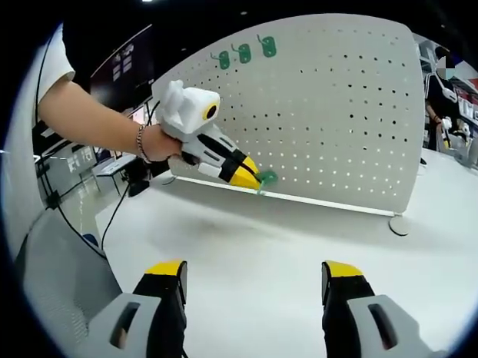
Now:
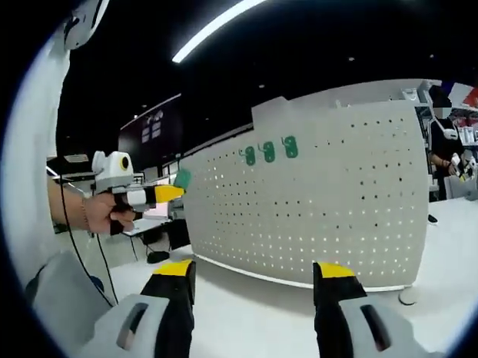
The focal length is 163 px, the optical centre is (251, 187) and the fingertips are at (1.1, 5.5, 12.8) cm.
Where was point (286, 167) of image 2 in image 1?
[263, 68]
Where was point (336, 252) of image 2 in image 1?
[320, 171]
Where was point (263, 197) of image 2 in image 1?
[239, 101]
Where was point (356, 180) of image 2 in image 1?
[344, 96]
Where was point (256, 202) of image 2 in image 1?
[232, 109]
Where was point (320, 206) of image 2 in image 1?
[302, 118]
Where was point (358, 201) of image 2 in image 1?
[345, 120]
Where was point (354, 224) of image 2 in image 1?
[340, 144]
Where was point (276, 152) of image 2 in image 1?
[252, 53]
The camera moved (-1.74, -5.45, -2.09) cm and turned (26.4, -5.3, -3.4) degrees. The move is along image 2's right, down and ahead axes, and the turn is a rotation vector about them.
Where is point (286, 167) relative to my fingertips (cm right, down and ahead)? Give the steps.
Same point in image 1: (263, 68)
Lens distortion: too large to triangulate
Depth by eye ≈ 32.6 cm
Right of the camera = (x - centre x) · depth / focal length = (286 - 251) · 32.6 / 163 = 7.0 cm
Down from the camera = (y - centre y) · depth / focal length = (167 - 187) · 32.6 / 163 = -4.0 cm
Offset = (right, down, depth) - fingertips = (7.0, -4.0, 32.6) - (1.1, 5.5, 12.8) = (5.9, -9.5, 19.8) cm
Between the fingers? no
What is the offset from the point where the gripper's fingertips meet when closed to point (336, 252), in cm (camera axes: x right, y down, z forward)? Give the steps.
Same point in image 1: (320, 171)
Lens distortion: too large to triangulate
Depth by eye ≈ 27.2 cm
Right of the camera ≈ 16.9 cm
Down from the camera ≈ 12.9 cm
Offset = (right, down, depth) - fingertips = (16.9, 12.9, 27.2) - (1.1, 5.5, 12.8) = (15.8, 7.4, 14.4) cm
Between the fingers? no
